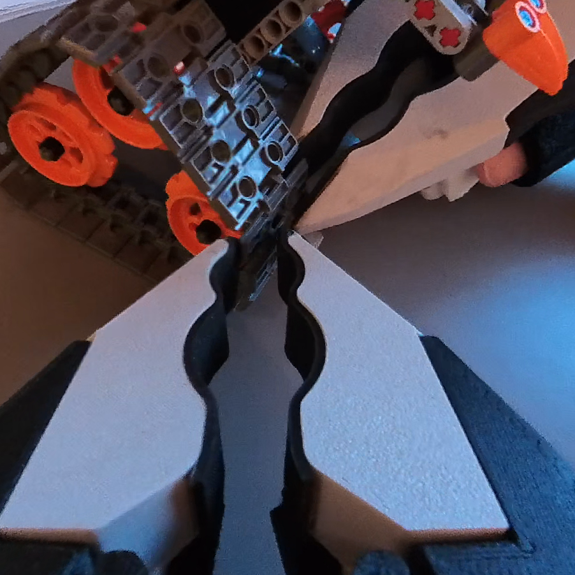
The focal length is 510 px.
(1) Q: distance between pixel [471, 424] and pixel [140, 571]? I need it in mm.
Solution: Straight line: 51 millimetres.
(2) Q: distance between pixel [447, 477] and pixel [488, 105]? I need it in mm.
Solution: Straight line: 110 millimetres.
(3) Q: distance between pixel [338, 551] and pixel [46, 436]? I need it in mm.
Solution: Straight line: 46 millimetres.
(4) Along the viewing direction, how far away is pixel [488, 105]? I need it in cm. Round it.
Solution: The camera is 14 centimetres from pixel [488, 105].
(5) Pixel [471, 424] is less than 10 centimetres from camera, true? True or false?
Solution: true
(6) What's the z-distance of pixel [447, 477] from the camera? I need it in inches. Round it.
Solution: Estimated at 3 inches.
